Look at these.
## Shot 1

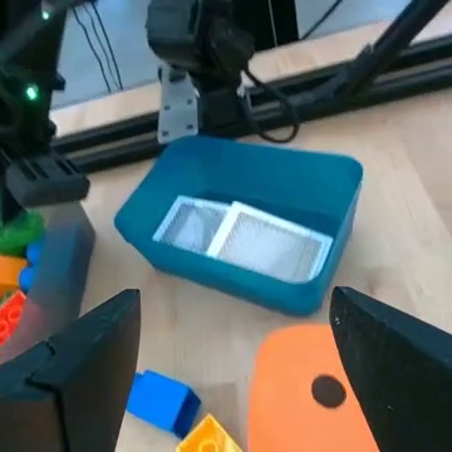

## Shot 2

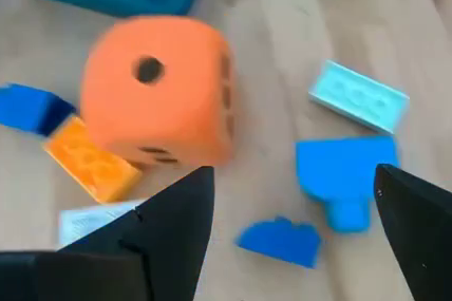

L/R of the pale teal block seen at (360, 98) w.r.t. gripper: right
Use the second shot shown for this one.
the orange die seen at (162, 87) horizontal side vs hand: left
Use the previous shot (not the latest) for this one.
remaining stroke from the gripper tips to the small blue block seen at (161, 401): 12.8 cm
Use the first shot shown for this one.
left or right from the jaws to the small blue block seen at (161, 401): left
